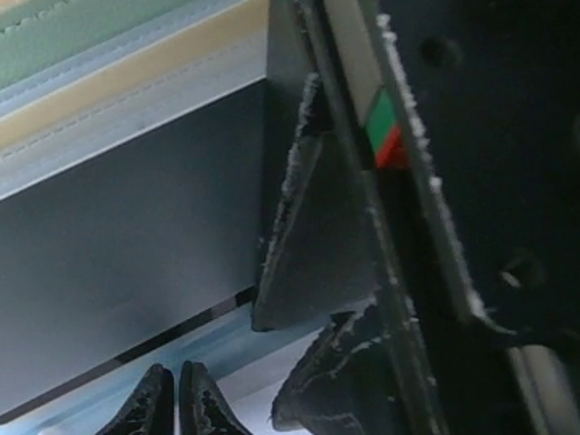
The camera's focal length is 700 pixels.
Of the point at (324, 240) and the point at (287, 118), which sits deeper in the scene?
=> point at (324, 240)
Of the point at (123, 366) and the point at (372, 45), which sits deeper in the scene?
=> point at (123, 366)
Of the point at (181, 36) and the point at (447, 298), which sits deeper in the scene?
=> point at (181, 36)
